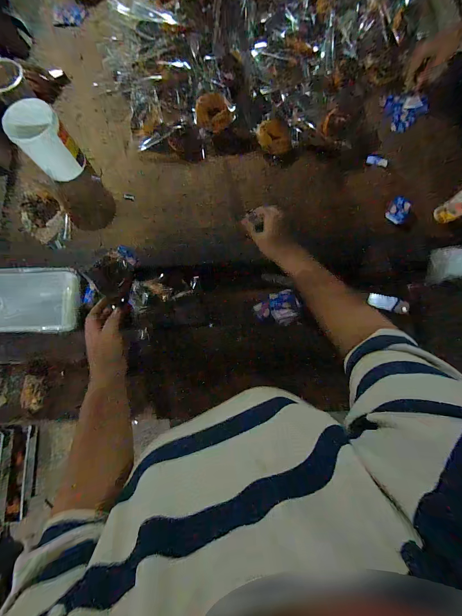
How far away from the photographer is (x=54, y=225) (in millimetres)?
633

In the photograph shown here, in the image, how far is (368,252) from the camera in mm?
689

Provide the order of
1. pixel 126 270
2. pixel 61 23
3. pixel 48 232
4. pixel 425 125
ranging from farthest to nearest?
pixel 61 23 > pixel 425 125 > pixel 48 232 > pixel 126 270

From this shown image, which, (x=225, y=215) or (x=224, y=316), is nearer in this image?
(x=224, y=316)

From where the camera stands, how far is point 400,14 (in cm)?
74.2

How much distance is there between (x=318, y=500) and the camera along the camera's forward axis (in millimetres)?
215

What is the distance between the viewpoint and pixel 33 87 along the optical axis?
0.710 metres

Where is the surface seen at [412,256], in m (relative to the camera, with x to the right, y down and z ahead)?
(0.428, -0.122, 0.611)

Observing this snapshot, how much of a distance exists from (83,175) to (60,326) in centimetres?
39.3

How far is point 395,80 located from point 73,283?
3.283ft

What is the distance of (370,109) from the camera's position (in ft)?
2.184

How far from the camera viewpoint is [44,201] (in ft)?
2.158

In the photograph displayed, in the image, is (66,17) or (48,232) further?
(66,17)

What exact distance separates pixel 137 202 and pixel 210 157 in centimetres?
22.5

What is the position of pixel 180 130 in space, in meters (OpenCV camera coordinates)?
(-0.133, -0.470, 0.687)

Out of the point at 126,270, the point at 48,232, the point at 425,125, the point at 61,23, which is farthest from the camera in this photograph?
the point at 61,23

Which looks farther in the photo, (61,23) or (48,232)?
(61,23)

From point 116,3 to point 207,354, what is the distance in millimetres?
1067

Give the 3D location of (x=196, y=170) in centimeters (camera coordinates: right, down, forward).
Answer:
(-9.1, -36.6, 69.0)

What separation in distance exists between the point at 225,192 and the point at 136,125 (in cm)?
30.8

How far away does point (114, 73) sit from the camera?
2.351ft

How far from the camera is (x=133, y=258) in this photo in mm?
559

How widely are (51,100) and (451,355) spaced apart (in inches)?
47.28
